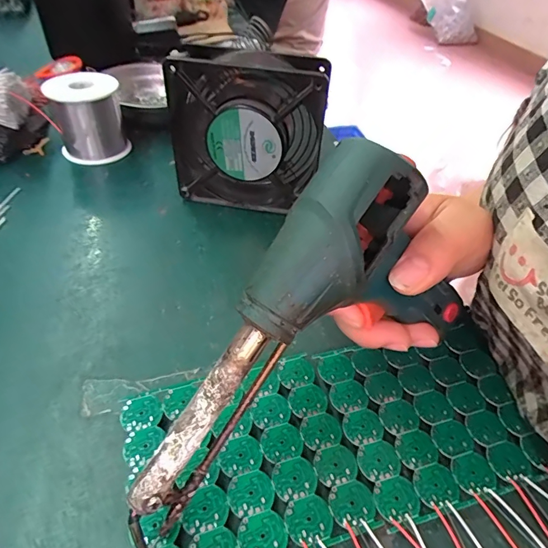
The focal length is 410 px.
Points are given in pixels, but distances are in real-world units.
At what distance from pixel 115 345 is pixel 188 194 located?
0.164 meters

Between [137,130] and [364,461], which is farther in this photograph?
[137,130]

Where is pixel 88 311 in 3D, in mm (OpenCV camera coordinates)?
(-123, 25, 272)

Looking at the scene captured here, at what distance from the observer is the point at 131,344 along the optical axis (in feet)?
0.836

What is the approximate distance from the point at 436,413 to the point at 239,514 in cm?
11.7

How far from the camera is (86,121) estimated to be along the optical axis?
38.2cm

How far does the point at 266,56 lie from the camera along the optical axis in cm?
30.4

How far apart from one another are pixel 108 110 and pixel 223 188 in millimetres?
133

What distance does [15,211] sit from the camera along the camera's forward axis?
34.5cm

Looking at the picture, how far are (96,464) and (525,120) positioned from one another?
0.268 meters

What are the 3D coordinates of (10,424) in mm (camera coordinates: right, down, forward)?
(-138, 79, 215)

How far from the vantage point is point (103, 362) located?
24.3 centimetres

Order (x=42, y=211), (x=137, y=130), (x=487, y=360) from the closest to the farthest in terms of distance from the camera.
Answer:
1. (x=487, y=360)
2. (x=42, y=211)
3. (x=137, y=130)

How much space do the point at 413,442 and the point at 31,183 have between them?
14.95 inches

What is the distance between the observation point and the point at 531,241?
6.36 inches

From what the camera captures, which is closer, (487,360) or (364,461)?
(364,461)

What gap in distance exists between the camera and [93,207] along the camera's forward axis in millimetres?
358

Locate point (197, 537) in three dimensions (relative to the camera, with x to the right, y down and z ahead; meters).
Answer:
(-0.033, 0.113, 0.176)

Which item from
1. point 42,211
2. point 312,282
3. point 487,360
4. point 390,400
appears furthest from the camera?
point 42,211

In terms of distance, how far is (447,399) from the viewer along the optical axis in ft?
0.760

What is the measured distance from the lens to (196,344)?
0.852 ft

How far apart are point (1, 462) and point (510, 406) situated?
269 mm

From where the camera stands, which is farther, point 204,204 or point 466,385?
point 204,204
